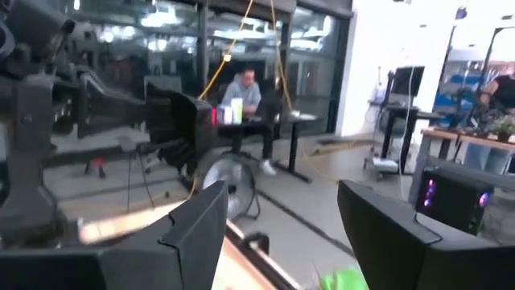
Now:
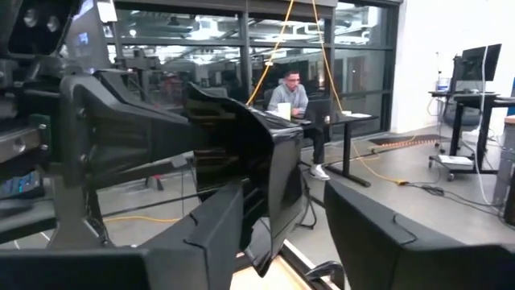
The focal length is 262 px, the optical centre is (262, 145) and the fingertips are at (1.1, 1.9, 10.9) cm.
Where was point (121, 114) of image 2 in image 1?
[107, 98]
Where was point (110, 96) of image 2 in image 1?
[99, 86]
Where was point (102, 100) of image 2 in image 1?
[98, 89]
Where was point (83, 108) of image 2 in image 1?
[89, 93]
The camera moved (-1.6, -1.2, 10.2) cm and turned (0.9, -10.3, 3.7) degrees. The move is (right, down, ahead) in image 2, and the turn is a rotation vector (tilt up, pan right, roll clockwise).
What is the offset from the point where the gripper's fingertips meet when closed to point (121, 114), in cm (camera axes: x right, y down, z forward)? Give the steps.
In image 1: (107, 98)
Lens distortion: small
With the camera's turn undone = (107, 98) rotated by (-0.9, 10.3, -3.7) degrees = (163, 114)
Parallax in x = 163 - 121 = 42 px
Pixels from centre = 163 - 262 = -99 px
Depth = (focal length * move right - pixels from centre * move ahead) / parallax = (262 * (-1.6) - (-99) * 10.2) / 42 = (-419.2 - (-1009.8)) / 42 = 590.6 / 42 = 14.1 cm
Right of the camera = (x - centre x) * depth / focal length = (121 - 262) * 14.1 / 262 = -7.6 cm
Down from the camera = (y - centre y) * depth / focal length = (114 - 145) * 14.1 / 262 = -1.7 cm
From the fingertips = (right, down, depth) - fingertips = (-7.6, -1.7, 14.1) - (1.1, 1.9, 10.9) = (-8.7, -3.6, 3.2) cm
Would closing now pinch that exact spot? no
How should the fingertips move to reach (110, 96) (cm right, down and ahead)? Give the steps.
In image 1: (99, 86)
Lens distortion: small
With the camera's turn undone = (99, 86) rotated by (-0.9, 10.3, -3.7) degrees = (156, 104)
Parallax in x = 156 - 110 = 46 px
Pixels from centre = 156 - 262 = -106 px
Depth = (focal length * move right - pixels from centre * move ahead) / parallax = (262 * (-1.6) - (-106) * 10.2) / 46 = (-419.2 - (-1081.2)) / 46 = 662 / 46 = 14.4 cm
Right of the camera = (x - centre x) * depth / focal length = (110 - 262) * 14.4 / 262 = -8.4 cm
Down from the camera = (y - centre y) * depth / focal length = (96 - 145) * 14.4 / 262 = -2.7 cm
From the fingertips = (right, down, depth) - fingertips = (-8.4, -2.7, 14.4) - (1.1, 1.9, 10.9) = (-9.5, -4.6, 3.5) cm
Would closing now pinch that exact spot? no
